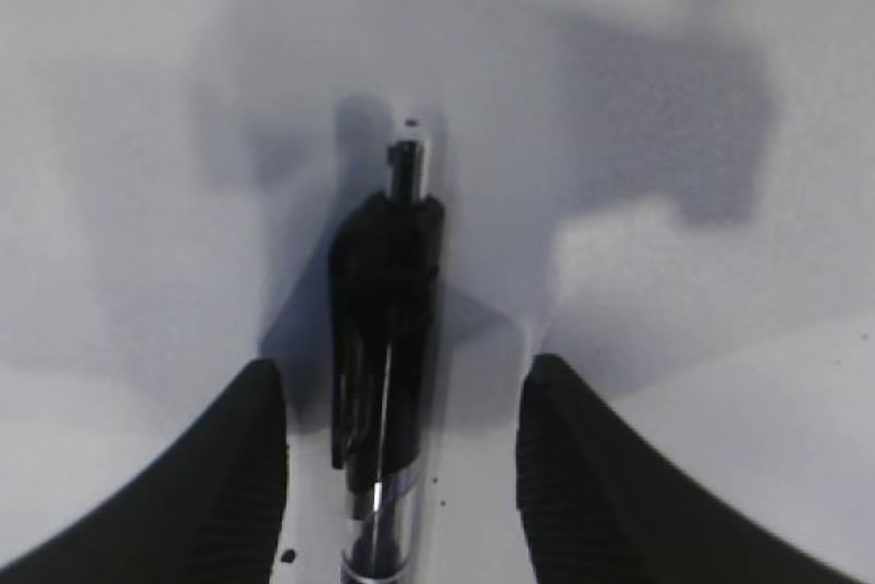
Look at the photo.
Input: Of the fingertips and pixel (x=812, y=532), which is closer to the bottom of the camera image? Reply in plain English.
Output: Pixel (x=812, y=532) is nearer the bottom of the camera image than the fingertips.
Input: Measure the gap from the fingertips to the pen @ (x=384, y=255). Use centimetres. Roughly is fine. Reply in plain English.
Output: Right now, the pen @ (x=384, y=255) is 3 centimetres from the gripper tips.
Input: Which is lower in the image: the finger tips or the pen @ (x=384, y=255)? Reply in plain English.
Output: In the image, the finger tips appear lower than the pen @ (x=384, y=255).
